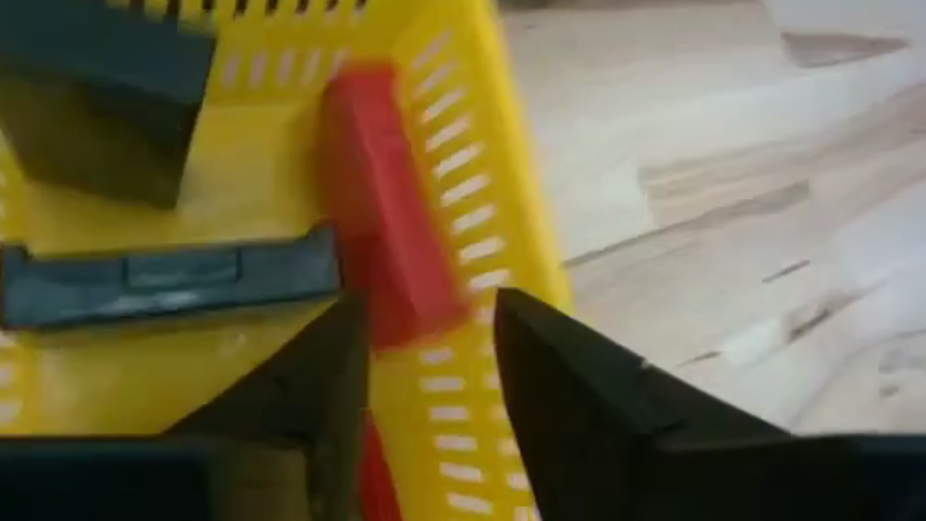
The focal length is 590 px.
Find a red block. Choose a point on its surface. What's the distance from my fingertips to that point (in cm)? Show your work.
Where the fingertips would meet: pixel (440, 315), depth ≈ 11.0 cm
Red block: pixel (395, 269), depth ≈ 12.6 cm
Forward = object depth - fingertip depth = 12.6 - 11.0 = 1.6 cm
Right of the fingertips ≈ -0.8 cm
Down from the fingertips ≈ -0.7 cm
Distance = √(forward² + right² + down²) = √(1.6² + (-0.8)² + (-0.7)²) = 1.9 cm
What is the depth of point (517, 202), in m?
0.118
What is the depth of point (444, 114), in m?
0.133
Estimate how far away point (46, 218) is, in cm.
13.4
